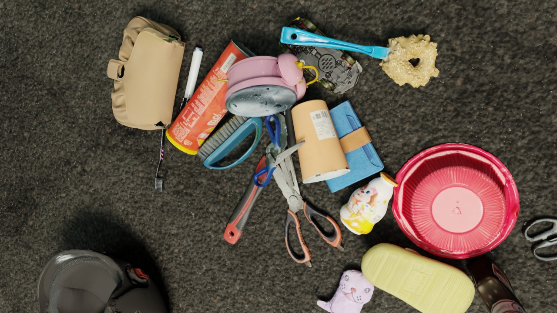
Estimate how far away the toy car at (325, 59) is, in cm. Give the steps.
Edges: (288, 25), (357, 83)
True span parallel to the image plane: about 15.1 cm
Span in pixels = sqrt((357 - 288)^2 + (83 - 25)^2) = 90 px
Focal length: about 400 px
Distance = focal length * true span / span in pixels = 400 * 15.1 / 90 = 67.1 cm
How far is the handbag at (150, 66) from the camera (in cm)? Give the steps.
Edges: (151, 20), (131, 127)
True span parallel to the image plane: about 20.2 cm
Span in pixels = sqrt((151 - 131)^2 + (127 - 20)^2) = 109 px
Distance = focal length * true span / span in pixels = 400 * 20.2 / 109 = 74.1 cm
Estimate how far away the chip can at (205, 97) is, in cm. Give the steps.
Edges: (248, 49), (177, 148)
True span parallel to the image plane: about 22.2 cm
Span in pixels = sqrt((248 - 177)^2 + (148 - 49)^2) = 122 px
Distance = focal length * true span / span in pixels = 400 * 22.2 / 122 = 72.8 cm
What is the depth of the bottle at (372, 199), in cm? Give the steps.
Edges: (392, 177), (347, 228)
True span parallel to the image plane: about 11.4 cm
Span in pixels = sqrt((392 - 347)^2 + (228 - 177)^2) = 68 px
Distance = focal length * true span / span in pixels = 400 * 11.4 / 68 = 67.1 cm
